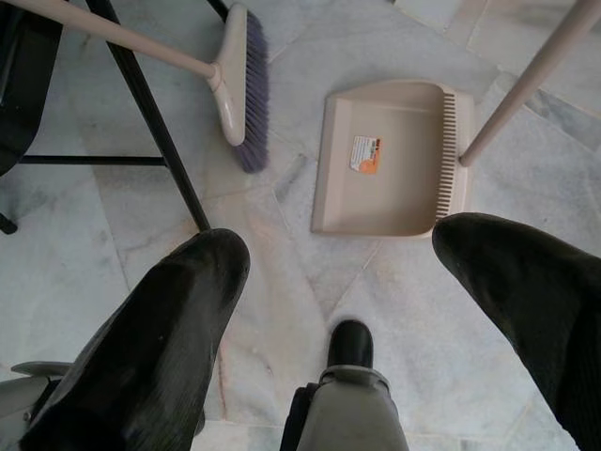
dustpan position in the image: (x=391, y=160)
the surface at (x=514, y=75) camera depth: 65 centimetres
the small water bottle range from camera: not in view
